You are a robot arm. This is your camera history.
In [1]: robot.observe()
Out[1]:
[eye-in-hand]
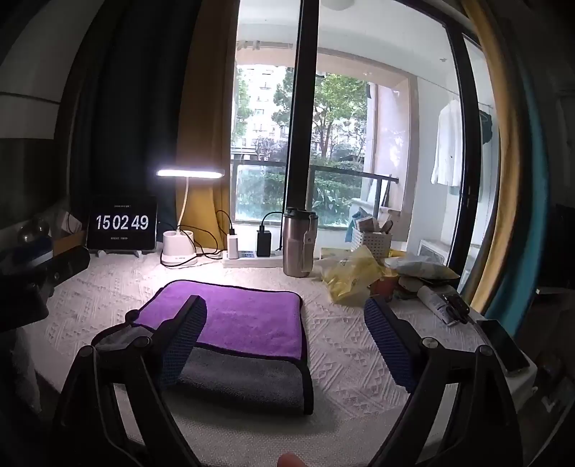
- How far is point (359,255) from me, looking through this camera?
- 17 inches
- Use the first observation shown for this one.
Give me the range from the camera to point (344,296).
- 18 inches
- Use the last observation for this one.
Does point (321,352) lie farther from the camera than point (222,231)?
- no
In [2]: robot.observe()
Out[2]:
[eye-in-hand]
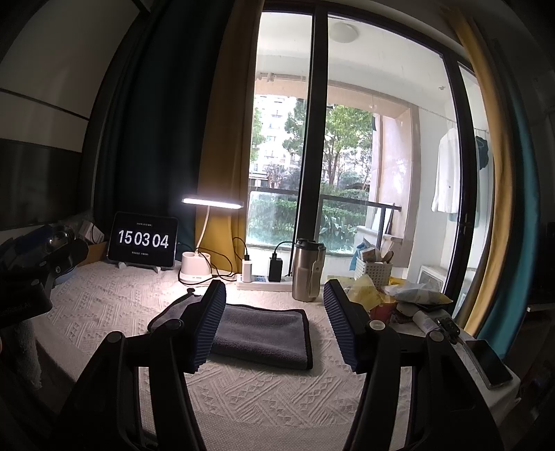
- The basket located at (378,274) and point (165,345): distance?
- 25 inches
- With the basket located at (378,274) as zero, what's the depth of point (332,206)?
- 75 inches
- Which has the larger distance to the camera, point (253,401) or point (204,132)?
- point (204,132)
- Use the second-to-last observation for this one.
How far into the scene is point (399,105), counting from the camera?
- 78 inches
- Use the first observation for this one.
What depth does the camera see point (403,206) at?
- 84 inches
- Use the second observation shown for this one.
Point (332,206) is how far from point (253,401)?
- 96 inches
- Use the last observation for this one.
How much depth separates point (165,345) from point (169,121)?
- 22 inches
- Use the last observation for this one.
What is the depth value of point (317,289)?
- 21 inches
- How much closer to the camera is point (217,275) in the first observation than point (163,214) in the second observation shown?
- 7 inches
